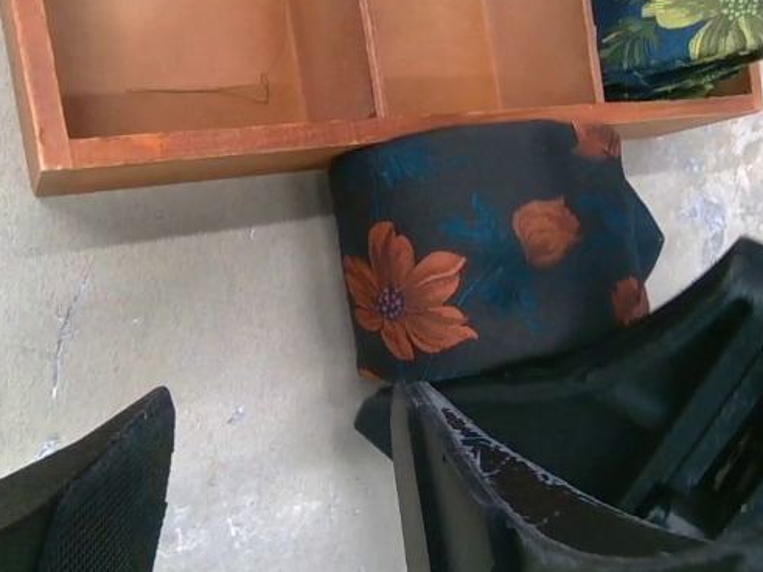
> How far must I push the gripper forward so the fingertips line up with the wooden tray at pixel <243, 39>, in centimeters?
12.1
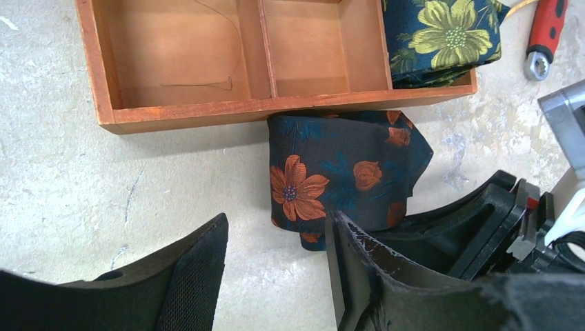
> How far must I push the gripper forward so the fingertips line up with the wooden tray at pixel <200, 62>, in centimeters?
10.4
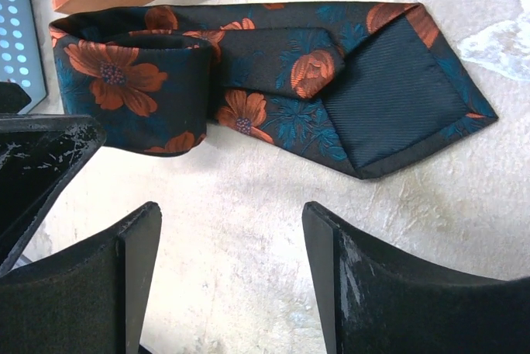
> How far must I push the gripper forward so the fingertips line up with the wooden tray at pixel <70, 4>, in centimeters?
17.2
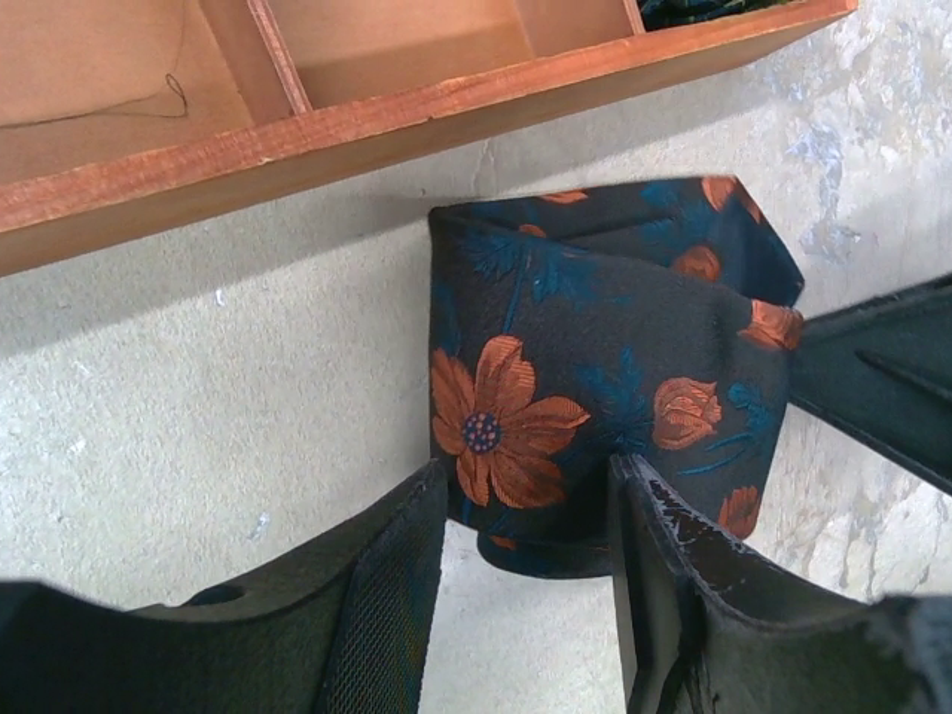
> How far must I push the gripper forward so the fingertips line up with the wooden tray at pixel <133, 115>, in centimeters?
5.6
